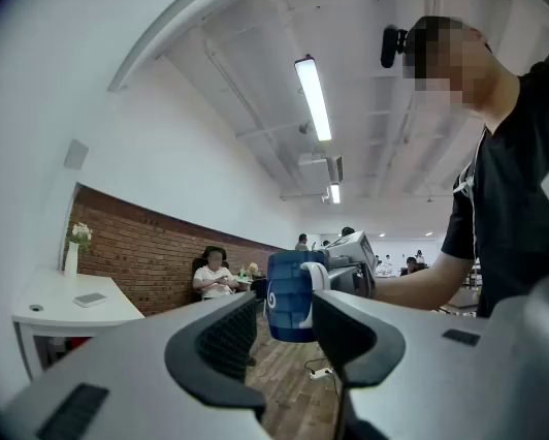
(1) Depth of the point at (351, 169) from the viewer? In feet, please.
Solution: 11.2 ft.
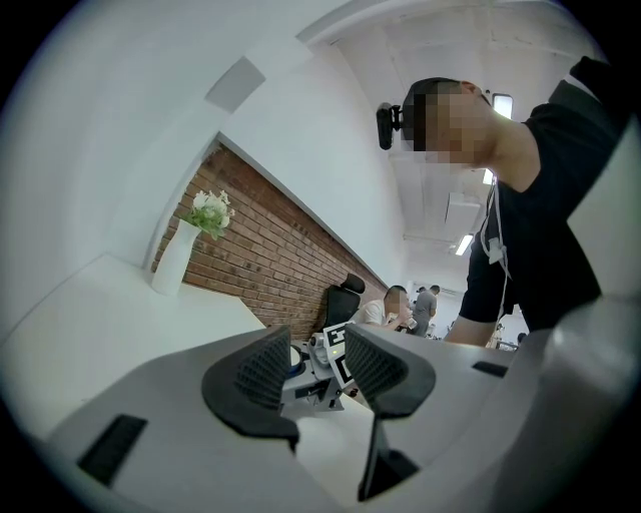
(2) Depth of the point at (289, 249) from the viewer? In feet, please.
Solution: 3.6 ft.
